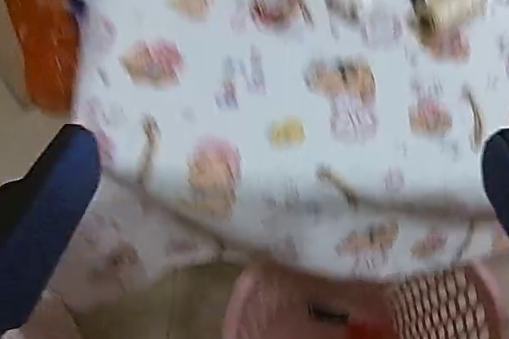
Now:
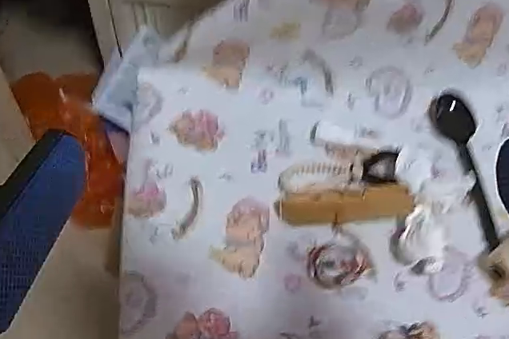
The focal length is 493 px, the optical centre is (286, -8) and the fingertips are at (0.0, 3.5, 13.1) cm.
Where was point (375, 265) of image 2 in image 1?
[312, 13]
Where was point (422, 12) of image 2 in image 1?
out of view
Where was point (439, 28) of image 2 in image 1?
out of view
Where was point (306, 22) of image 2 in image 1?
out of view
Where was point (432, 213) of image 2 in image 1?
out of view
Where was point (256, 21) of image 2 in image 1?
out of view
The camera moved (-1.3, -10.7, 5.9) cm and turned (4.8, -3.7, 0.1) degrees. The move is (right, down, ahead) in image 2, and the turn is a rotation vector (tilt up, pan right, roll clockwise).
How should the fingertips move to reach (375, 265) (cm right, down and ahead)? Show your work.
Same point in image 1: (312, 13)
Lens distortion: too large to triangulate
Depth by eye ≈ 22.9 cm
Right of the camera ≈ 4.7 cm
Down from the camera ≈ 14.5 cm
From the fingertips = (right, down, depth) - fingertips = (4.7, 14.5, 22.9) - (0.0, 3.5, 13.1) = (4.7, 11.0, 9.8) cm
Is that point where the fingertips would close? no
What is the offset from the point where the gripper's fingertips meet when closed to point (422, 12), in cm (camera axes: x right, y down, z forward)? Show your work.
Same point in image 1: out of view, so can't triangulate
Depth by eye ≈ 29.9 cm
Right of the camera ≈ 8.4 cm
Down from the camera ≈ 1.3 cm
From the fingertips = (right, down, depth) - fingertips = (8.4, 1.3, 29.9) - (0.0, 3.5, 13.1) = (8.4, -2.2, 16.8) cm
Is that point where the fingertips would close? no
